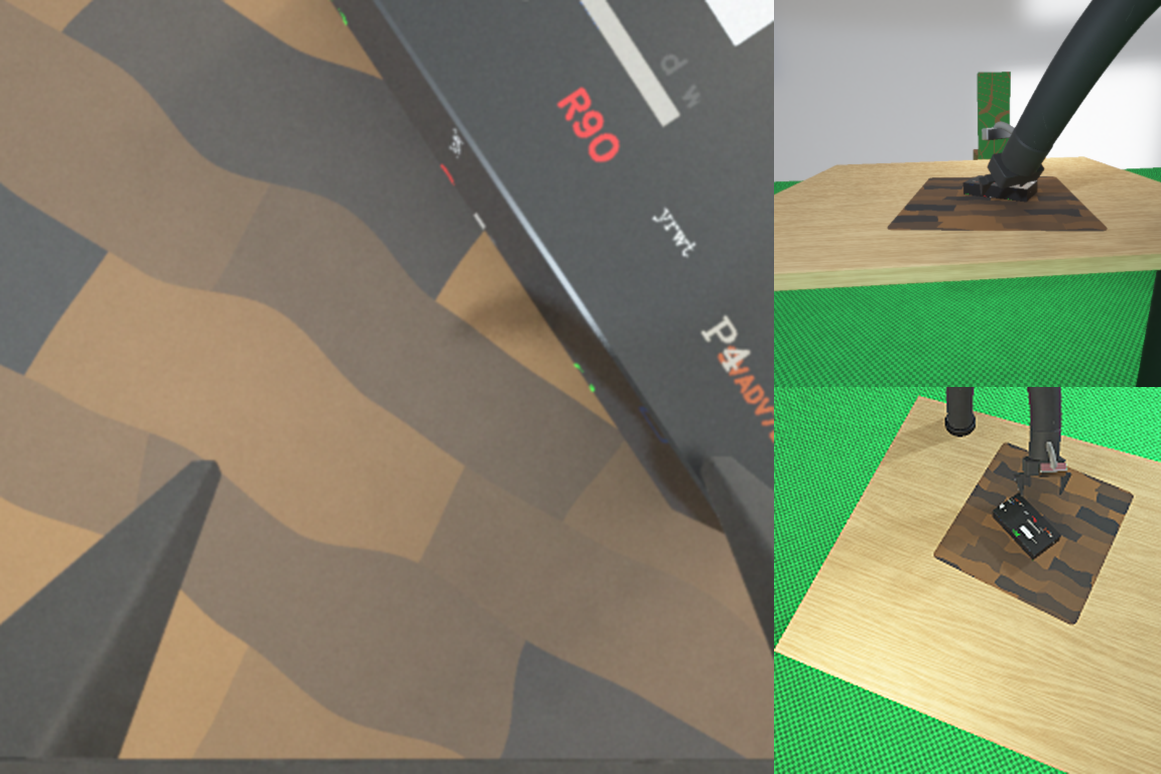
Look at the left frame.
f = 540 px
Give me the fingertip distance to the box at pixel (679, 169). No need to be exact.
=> 7 cm
